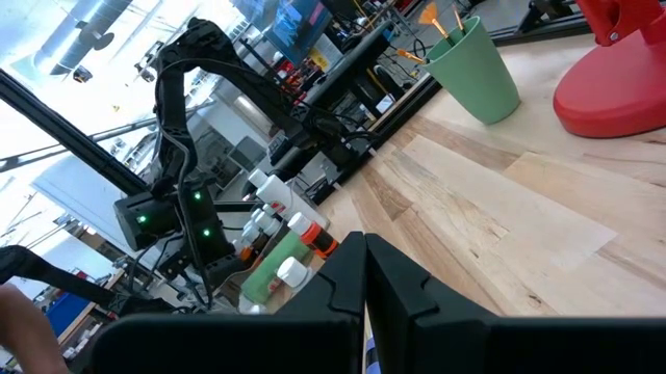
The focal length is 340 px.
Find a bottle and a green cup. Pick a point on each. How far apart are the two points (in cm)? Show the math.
Bottle: at (276, 193), depth: about 59.4 cm
Green cup: at (465, 67), depth: about 41.0 cm
Offset in the image plane: about 30.4 cm
Depth offset = 59.4 - 41.0 = 18.4 cm
Total distance = sqrt(offset in the image plane^2 + depth offset^2) = sqrt(30.4^2 + 18.4^2) = 35.5 cm
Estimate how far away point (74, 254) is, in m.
3.569
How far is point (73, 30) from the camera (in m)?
3.690
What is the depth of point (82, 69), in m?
4.058
